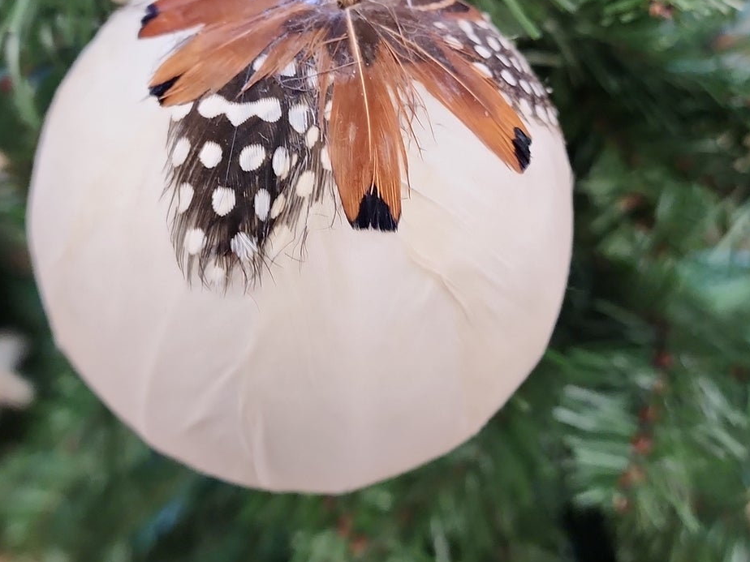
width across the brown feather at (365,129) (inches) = 0.4
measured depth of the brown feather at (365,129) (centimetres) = 18.3
